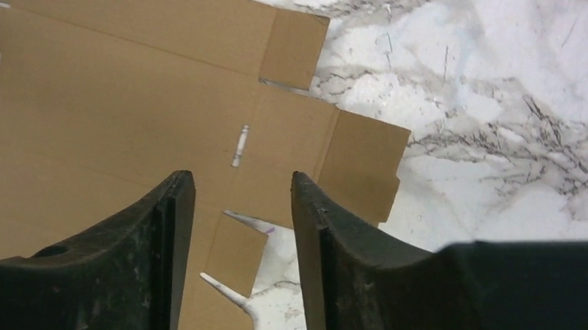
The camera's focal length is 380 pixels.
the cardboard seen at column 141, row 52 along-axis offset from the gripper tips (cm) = 12.1
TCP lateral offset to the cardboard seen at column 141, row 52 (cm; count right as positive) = -7.1
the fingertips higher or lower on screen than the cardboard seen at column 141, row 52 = lower
